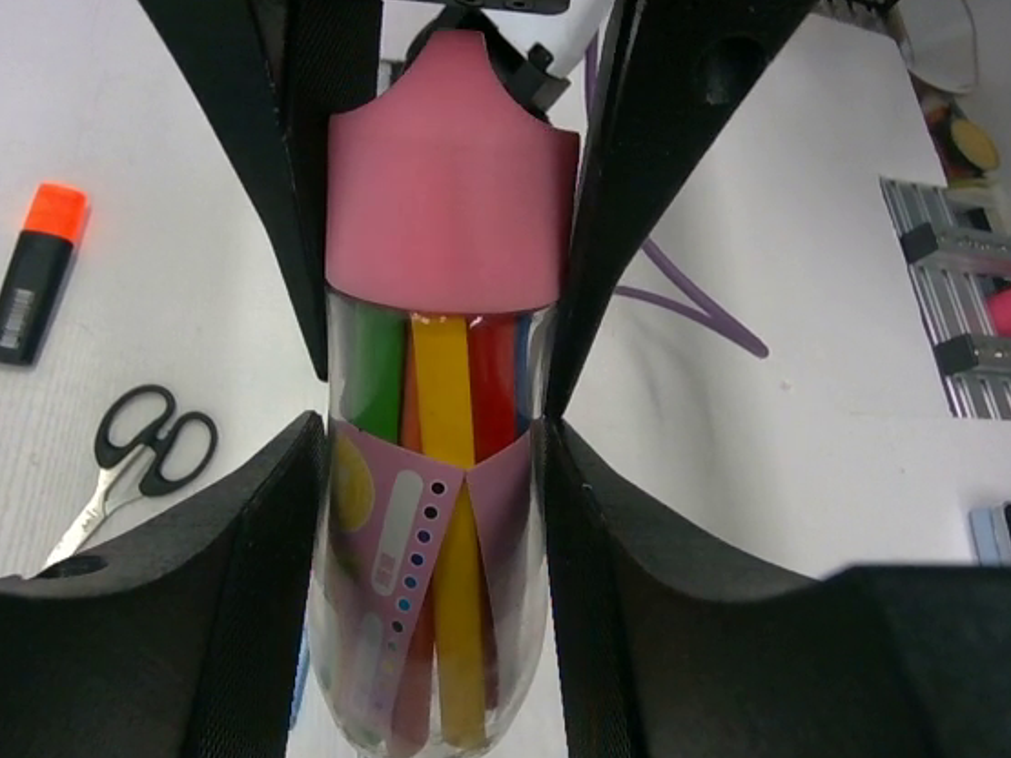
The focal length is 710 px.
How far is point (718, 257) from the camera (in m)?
0.578
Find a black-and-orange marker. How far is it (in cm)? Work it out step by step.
Pixel: (51, 232)
Edges: (3, 361), (67, 189)
Apparent size = sqrt((67 - 3)^2 + (361 - 189)^2) = 184 px
True size ≈ 10.4 cm
Distance = focal length * true size / apparent size = 710 * 10.4 / 184 = 40.1 cm
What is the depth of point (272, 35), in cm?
9.3
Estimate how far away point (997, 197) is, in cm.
219.5
